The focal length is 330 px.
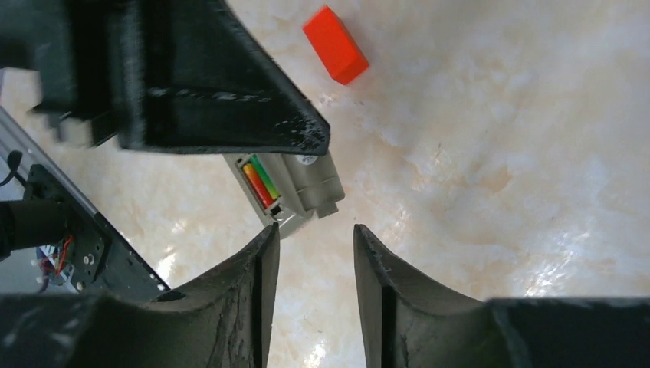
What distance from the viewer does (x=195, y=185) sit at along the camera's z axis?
0.347 meters

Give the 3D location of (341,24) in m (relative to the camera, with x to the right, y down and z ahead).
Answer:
(0.012, -0.119, 0.242)

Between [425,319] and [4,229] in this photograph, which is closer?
[425,319]

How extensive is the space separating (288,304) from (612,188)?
0.832ft

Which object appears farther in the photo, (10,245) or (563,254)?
(10,245)

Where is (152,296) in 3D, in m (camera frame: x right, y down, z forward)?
(-0.203, 0.129, 0.385)

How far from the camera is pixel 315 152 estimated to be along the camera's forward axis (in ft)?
0.513

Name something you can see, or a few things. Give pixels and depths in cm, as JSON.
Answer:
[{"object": "chunky red-orange block", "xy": [335, 45], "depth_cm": 24.1}, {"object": "red-orange battery", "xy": [256, 185], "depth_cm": 28.5}, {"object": "remote", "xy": [306, 180], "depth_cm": 16.8}]

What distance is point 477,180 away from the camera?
227mm

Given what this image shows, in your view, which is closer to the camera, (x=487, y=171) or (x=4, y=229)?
(x=487, y=171)

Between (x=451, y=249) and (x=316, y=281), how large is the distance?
116mm

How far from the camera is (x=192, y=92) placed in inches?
4.95

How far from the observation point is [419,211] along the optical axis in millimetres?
245

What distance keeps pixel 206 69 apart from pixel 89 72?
0.038m

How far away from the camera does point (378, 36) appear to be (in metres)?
0.252

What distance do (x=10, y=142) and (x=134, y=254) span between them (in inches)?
12.89

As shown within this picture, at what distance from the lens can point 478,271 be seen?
229 millimetres

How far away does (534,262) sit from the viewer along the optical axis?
0.214 meters
